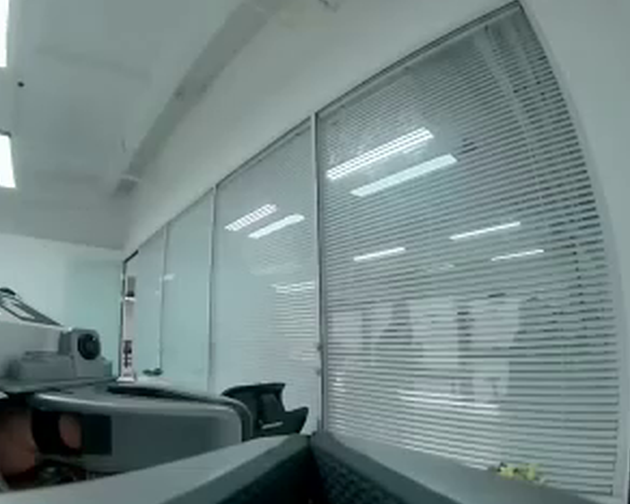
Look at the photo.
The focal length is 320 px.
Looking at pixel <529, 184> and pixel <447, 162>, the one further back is pixel <447, 162>.
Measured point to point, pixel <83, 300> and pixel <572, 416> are five hundred forty-two centimetres apart.
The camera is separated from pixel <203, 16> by two hundred fourteen centimetres.
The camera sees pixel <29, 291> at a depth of three hundred sixty-eight centimetres.
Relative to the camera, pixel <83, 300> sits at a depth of four hundred eighteen centimetres.
